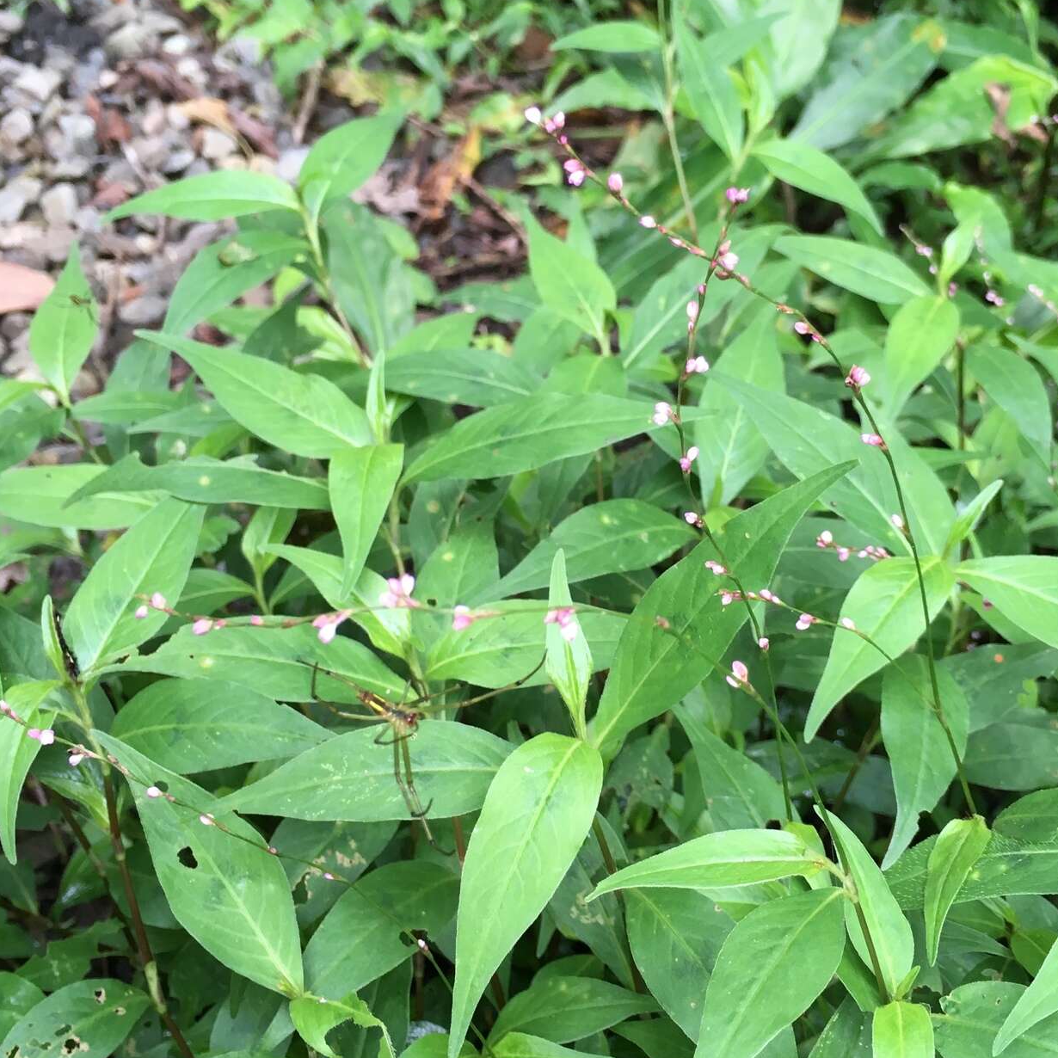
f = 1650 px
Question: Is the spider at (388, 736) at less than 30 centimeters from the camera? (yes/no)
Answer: no

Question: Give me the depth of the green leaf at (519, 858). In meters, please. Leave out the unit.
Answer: 0.452

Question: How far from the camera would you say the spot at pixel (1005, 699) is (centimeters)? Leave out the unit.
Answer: 59.9

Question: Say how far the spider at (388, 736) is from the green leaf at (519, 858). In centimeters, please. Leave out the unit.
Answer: 7.9

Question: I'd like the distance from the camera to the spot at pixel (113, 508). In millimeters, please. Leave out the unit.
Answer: 659

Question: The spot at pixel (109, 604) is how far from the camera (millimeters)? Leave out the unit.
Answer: 578

